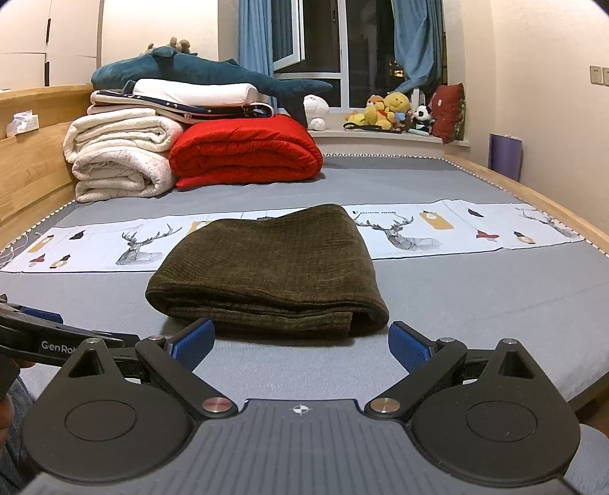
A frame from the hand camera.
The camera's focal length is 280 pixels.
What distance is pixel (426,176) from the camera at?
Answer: 45.0 inches
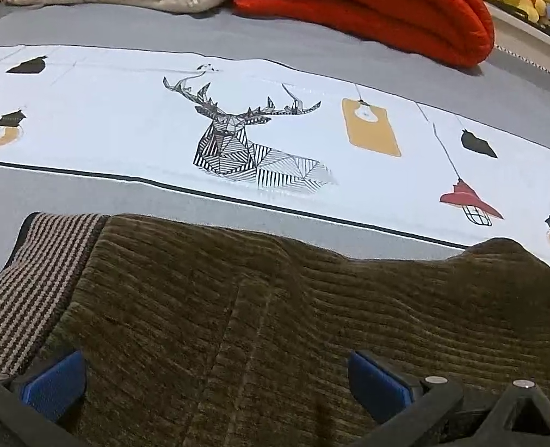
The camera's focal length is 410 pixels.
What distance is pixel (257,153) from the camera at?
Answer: 14.5 inches
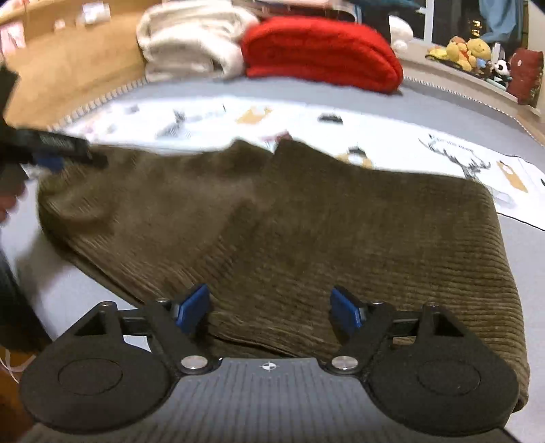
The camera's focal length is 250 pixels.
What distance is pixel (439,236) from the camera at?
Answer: 8.0 inches
